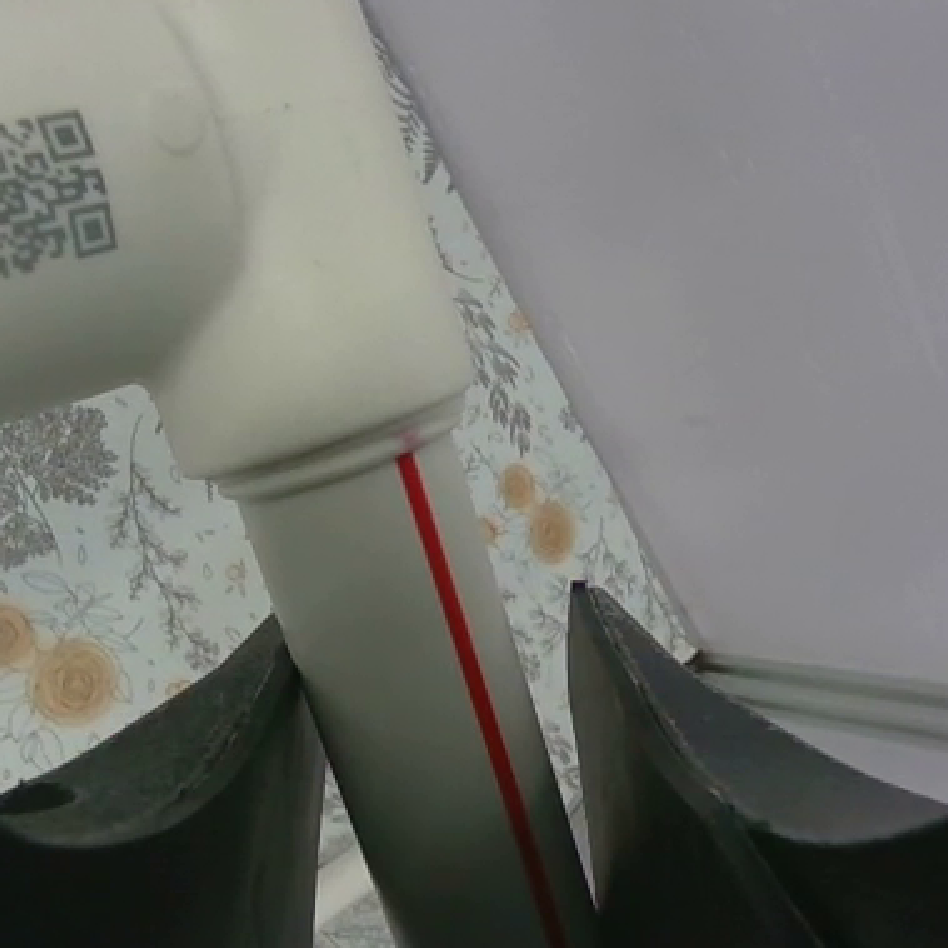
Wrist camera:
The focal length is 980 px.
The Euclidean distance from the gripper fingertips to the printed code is 91mm.
